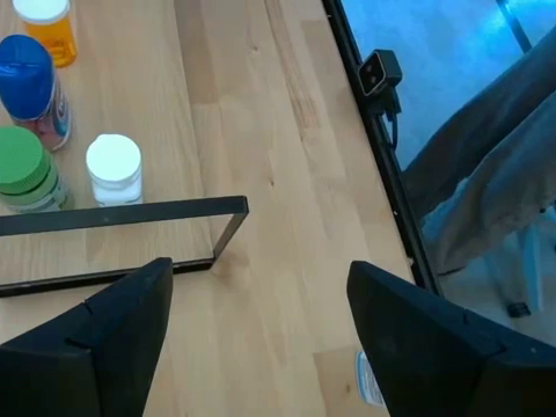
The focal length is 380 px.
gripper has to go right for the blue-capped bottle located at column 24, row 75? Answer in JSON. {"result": false}
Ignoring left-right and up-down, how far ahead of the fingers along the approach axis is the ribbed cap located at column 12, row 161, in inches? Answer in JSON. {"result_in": 5.9}
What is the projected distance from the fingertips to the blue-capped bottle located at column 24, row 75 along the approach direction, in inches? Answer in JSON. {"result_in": 7.8}
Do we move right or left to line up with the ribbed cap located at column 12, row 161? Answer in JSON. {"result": "left"}
